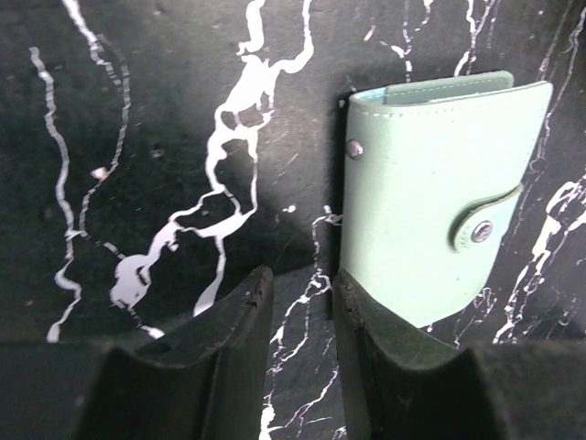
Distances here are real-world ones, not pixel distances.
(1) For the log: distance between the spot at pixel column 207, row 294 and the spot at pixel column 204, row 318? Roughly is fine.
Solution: Around 5 cm.
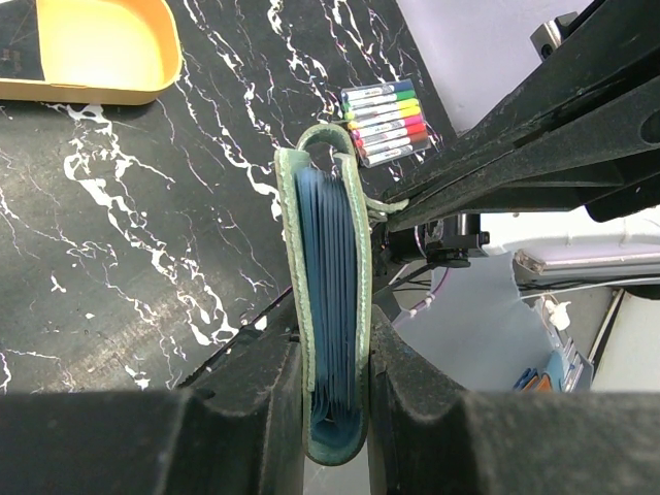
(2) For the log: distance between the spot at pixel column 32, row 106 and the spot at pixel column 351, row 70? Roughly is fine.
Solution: Around 38 cm.
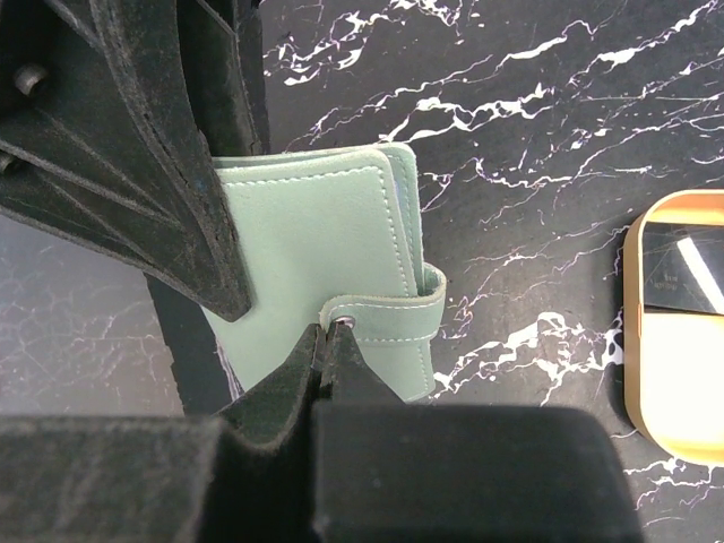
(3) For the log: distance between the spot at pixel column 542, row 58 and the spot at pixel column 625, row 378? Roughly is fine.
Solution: Around 28 cm.
